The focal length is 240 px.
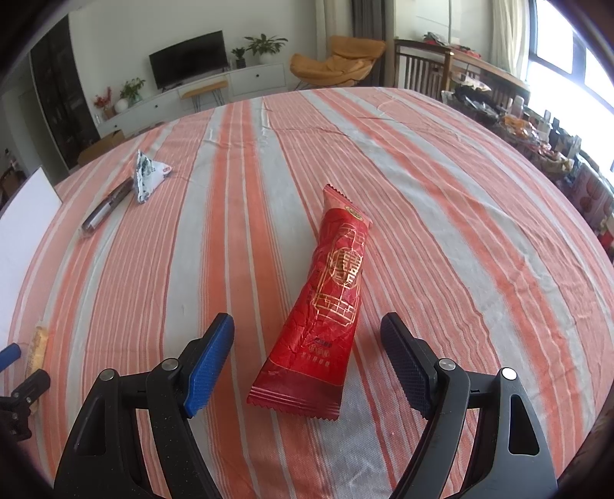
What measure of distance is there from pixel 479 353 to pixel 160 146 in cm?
47.1

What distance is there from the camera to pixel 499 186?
0.629 ft

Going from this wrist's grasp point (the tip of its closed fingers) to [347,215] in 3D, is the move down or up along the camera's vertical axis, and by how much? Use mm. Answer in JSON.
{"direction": "up", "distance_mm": 58}

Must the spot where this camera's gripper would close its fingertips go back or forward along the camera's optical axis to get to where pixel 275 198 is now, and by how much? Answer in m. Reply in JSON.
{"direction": "forward", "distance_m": 0.063}

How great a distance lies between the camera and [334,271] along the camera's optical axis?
10.8 centimetres

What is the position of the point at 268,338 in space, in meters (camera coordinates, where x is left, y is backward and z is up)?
(0.019, -0.119, -0.045)

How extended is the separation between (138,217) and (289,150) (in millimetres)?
178

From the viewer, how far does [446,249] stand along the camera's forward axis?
0.14 metres

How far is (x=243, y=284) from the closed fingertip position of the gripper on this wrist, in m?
0.04

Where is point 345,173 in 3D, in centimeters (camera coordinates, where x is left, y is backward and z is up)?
(-3.9, -20.8, 7.4)

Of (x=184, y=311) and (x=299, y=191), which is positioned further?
(x=299, y=191)

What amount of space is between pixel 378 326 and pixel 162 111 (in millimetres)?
2922

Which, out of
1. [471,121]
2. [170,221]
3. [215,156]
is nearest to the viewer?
[170,221]

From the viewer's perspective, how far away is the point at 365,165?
216 millimetres

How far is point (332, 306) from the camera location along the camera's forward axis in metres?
0.10

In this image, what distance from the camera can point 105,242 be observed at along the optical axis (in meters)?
0.18

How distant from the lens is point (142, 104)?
70.15 inches

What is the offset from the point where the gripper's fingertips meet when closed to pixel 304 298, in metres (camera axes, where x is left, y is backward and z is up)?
(0.001, 0.029, 0.017)

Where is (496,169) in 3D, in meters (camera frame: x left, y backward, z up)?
(-0.250, -0.215, 0.109)

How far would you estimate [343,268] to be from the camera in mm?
109

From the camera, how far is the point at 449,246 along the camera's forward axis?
5.79 inches

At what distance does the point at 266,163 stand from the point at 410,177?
14.5 cm

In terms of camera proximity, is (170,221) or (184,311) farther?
(170,221)

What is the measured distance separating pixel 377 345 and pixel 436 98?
199.0cm

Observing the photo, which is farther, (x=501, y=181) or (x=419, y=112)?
(x=419, y=112)

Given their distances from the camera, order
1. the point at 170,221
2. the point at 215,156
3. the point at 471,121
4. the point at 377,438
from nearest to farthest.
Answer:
the point at 377,438 < the point at 170,221 < the point at 215,156 < the point at 471,121

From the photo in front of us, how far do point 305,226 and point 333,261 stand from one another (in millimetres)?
62
